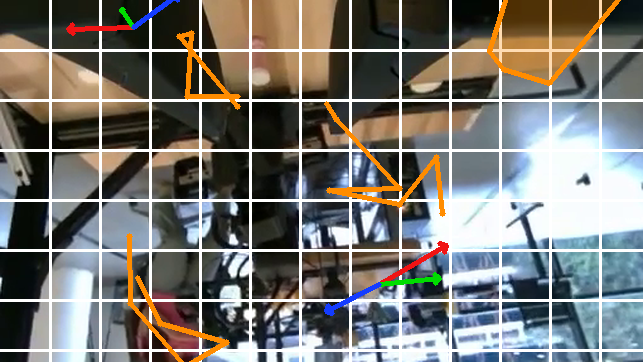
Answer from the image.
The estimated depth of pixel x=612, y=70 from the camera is 7.1 feet.
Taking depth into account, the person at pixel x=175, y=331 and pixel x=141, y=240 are 5.4 feet apart.
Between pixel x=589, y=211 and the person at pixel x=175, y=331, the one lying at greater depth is pixel x=589, y=211.
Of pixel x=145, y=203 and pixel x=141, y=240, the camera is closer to pixel x=145, y=203.
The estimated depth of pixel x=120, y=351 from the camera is 13.7 feet.
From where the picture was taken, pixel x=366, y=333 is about 12.9 feet away.
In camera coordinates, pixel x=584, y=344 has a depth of 13.6 feet.
